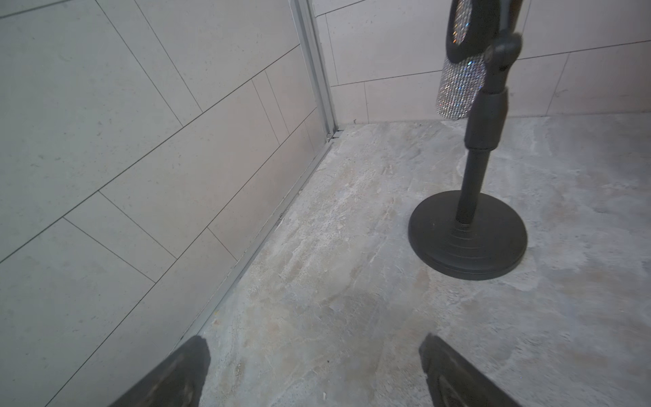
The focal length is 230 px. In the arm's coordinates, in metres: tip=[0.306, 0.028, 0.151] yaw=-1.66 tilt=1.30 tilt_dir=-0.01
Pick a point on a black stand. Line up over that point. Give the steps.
Black stand: pixel (469, 239)
Spot straight below the gripper: (362, 406)
Offset right in the picture ≈ 0.133 m
Offset up in the picture ≈ 0.121 m
Picture right, in the arm's axes = (cos(yaw), sin(yaw)) = (cos(-1.66), sin(-1.66)) = (-0.089, -0.996)
Picture up, in the arm's axes = (-sin(yaw), cos(yaw)) = (0.996, -0.089)
Move = offset right * picture right + offset up * picture up = 0.133 * (-0.089, -0.996) + 0.121 * (0.996, -0.089) = (0.109, -0.143) m
New position = tip + move = (0.306, 0.028) + (0.109, -0.143) = (0.415, -0.115) m
Length of the move = sqrt(0.109^2 + (-0.143)^2) = 0.180 m
Already lined up (within 0.02 m)? 0.180 >= 0.02, so no
